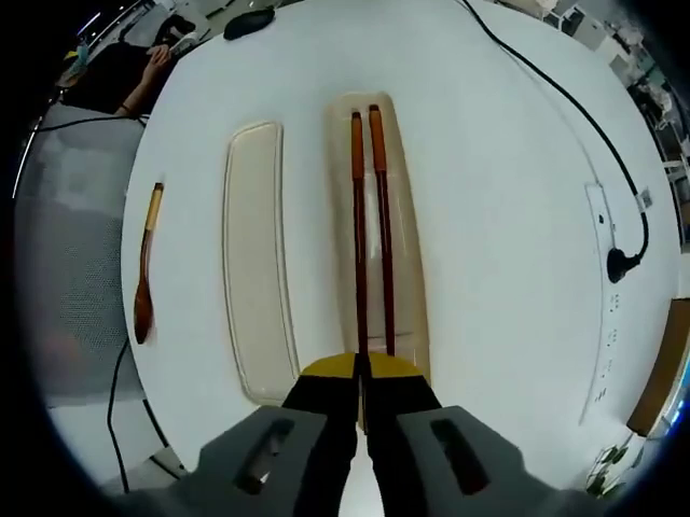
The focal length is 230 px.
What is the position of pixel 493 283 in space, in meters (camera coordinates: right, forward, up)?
(0.097, 0.141, -0.022)

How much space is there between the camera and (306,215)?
15.9 centimetres

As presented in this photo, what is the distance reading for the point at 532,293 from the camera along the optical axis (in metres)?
0.14

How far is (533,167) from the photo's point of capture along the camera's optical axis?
0.473 ft

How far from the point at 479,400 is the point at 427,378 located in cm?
5.4

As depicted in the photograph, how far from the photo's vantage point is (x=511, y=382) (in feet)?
0.43

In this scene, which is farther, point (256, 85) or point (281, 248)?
point (256, 85)

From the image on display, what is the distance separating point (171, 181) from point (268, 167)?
13.4 cm

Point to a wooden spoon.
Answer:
(142,285)

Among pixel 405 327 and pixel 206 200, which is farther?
pixel 206 200

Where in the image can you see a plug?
(616, 261)

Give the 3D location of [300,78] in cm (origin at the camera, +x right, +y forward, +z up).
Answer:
(-5.7, 17.7, 17.7)

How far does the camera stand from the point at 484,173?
0.487 feet

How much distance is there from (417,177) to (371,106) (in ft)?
0.25

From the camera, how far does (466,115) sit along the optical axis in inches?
6.09

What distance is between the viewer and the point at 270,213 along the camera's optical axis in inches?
6.38

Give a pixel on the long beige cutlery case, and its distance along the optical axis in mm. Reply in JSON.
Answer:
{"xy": [409, 269], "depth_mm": 145}

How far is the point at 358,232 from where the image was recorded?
145 mm

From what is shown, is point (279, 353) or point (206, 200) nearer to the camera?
point (279, 353)

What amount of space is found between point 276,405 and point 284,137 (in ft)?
0.73
